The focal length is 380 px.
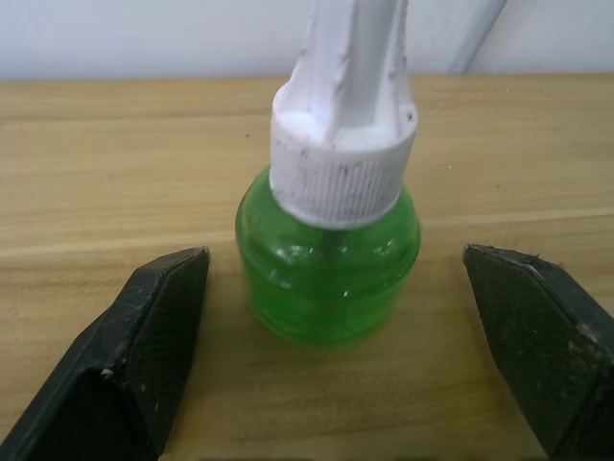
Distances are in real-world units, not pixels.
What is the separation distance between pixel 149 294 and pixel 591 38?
0.886 feet

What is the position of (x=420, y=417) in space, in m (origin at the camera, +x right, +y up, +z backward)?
(0.026, -0.041, -0.083)

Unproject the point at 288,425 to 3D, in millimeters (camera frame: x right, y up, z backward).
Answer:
(-3, -42, -81)

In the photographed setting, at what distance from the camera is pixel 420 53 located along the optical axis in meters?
0.208

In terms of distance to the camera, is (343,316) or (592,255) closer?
(343,316)

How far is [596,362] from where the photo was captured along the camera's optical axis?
0.057 m

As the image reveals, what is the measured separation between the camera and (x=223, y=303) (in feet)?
0.322

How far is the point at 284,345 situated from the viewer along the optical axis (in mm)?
92

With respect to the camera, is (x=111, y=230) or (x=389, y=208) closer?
(x=389, y=208)

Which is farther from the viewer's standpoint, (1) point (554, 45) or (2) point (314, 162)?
(1) point (554, 45)

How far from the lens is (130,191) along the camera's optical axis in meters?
0.123

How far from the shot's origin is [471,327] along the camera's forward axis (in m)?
0.096

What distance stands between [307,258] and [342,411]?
0.037m

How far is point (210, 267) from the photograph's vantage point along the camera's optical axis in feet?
0.344

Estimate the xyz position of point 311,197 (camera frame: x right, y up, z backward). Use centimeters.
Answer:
(0.1, 0.5, -6.2)

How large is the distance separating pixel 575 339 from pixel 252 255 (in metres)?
0.057

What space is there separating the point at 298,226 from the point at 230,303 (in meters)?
0.038

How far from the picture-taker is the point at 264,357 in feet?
0.296

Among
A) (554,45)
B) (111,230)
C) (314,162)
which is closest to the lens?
(314,162)

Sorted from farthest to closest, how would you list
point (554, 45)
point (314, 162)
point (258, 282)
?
point (554, 45) > point (258, 282) > point (314, 162)

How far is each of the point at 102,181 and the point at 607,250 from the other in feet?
0.538

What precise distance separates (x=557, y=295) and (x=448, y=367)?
1.34 inches

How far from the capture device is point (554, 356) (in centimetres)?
6.4
